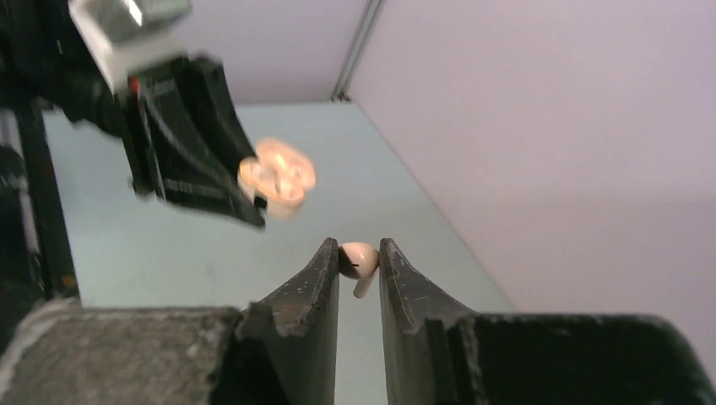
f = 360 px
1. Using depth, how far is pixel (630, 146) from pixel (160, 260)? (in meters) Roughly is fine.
0.75 meters
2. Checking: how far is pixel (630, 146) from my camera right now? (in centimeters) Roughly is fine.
56 centimeters
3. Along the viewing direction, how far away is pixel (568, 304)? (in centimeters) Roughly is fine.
68 centimeters
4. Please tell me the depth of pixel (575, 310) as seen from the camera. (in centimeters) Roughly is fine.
68 centimeters
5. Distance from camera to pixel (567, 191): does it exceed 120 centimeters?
nope
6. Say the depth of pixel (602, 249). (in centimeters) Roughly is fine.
62 centimeters
